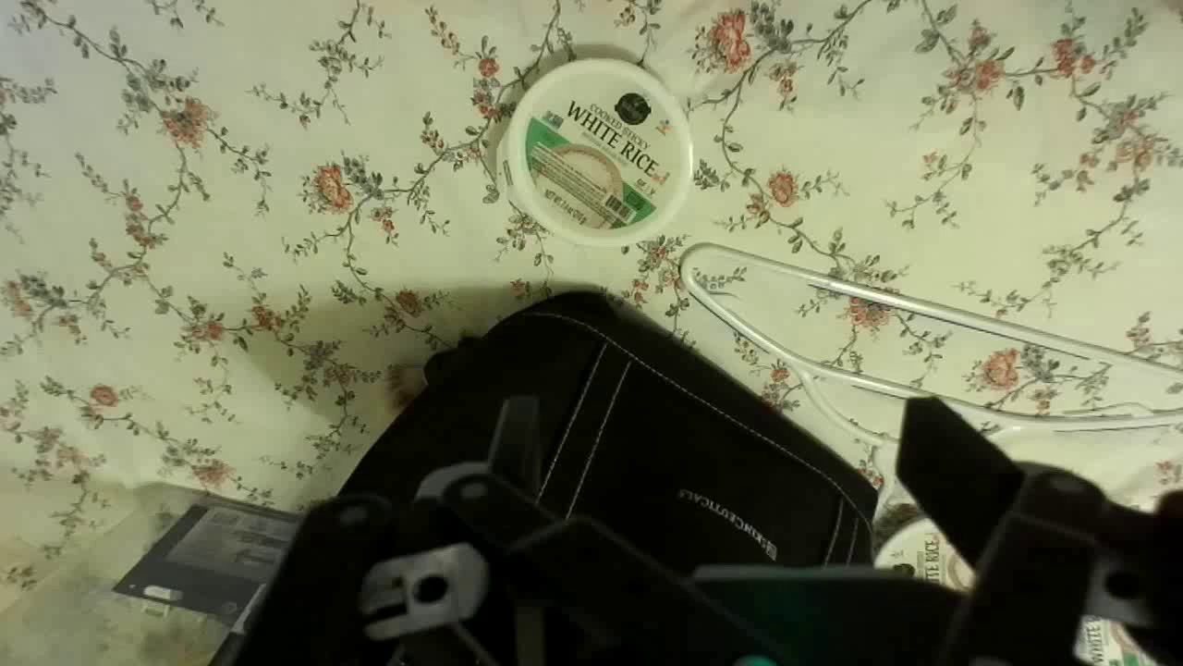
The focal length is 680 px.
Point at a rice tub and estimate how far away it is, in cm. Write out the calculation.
Pixel: (602, 154)
Edges: (524, 94), (677, 211)
Apparent size = sqrt((677 - 524)^2 + (211 - 94)^2) = 193 px
Physical size: about 13.9 cm
Distance = focal length * physical size / apparent size = 680 * 13.9 / 193 = 49.0 cm
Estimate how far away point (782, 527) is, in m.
0.50
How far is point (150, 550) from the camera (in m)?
0.65
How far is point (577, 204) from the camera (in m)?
0.52
